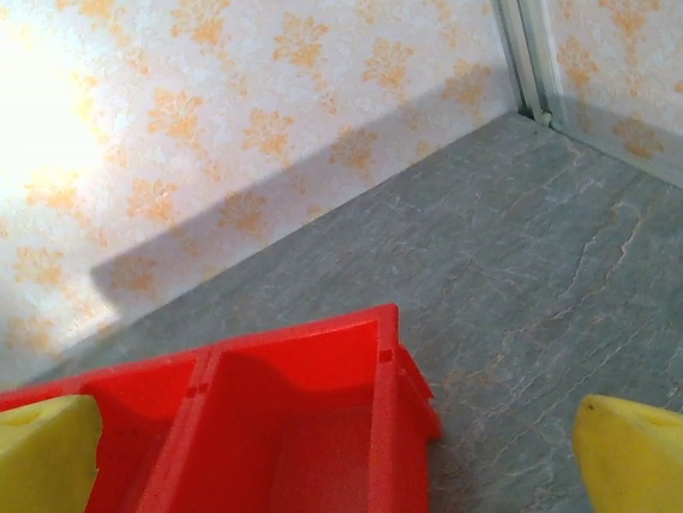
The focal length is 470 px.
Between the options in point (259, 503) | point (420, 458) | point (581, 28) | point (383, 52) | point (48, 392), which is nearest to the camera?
point (420, 458)

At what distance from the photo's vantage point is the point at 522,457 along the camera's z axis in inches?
9.60

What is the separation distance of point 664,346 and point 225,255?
0.426m

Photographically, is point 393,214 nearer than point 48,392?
No

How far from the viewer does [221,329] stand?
0.438m

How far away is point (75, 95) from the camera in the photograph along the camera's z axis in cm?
42.4

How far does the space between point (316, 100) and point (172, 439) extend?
353 millimetres

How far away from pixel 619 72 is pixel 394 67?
0.207 metres

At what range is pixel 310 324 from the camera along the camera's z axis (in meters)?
0.268

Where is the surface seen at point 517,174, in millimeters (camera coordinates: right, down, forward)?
(156, -73, 415)

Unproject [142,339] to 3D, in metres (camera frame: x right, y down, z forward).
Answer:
(-0.207, 0.086, 0.487)

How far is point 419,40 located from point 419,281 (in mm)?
264

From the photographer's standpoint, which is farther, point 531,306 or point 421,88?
point 421,88

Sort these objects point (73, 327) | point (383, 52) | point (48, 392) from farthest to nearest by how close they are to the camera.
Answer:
point (73, 327) → point (383, 52) → point (48, 392)

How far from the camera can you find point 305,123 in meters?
0.491

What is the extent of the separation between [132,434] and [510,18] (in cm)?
50.6

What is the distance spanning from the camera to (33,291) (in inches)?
20.05

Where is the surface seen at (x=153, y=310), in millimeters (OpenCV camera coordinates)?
(-223, 64, 554)

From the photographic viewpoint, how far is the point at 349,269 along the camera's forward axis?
1.380 feet

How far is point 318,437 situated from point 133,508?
5.61 inches

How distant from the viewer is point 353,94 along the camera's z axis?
1.599ft

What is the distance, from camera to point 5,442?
7.1cm

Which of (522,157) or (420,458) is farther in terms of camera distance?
(522,157)
